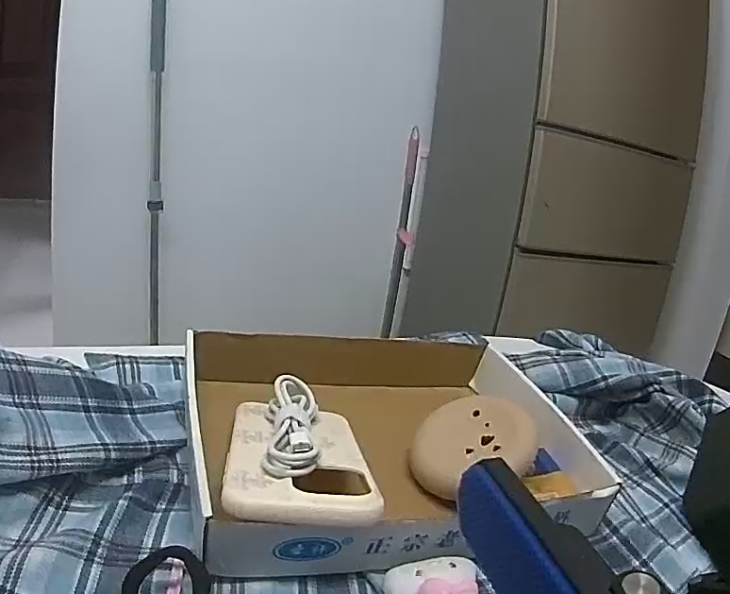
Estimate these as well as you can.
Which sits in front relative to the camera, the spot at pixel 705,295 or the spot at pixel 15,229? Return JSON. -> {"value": "spot at pixel 705,295"}
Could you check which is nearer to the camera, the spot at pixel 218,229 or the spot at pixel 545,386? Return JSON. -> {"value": "spot at pixel 545,386"}
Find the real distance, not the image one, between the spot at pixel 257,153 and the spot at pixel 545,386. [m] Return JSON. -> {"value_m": 1.08}
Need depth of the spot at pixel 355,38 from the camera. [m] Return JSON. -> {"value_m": 1.35}
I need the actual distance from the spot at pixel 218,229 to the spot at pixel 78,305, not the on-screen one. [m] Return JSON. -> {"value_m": 0.41}
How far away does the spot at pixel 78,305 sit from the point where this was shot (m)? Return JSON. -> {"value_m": 1.33}
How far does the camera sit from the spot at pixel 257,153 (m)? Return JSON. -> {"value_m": 1.37}
